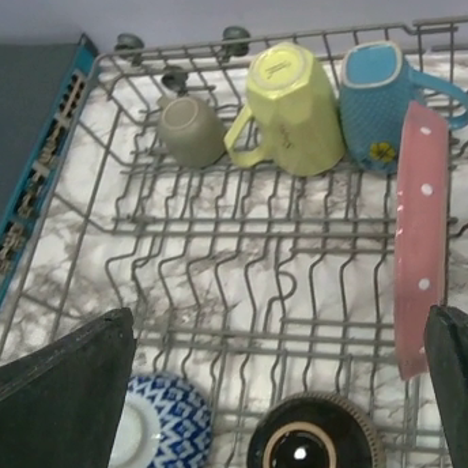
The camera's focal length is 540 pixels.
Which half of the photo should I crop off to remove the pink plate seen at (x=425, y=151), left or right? right
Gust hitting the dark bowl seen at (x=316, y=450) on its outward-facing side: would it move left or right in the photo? left
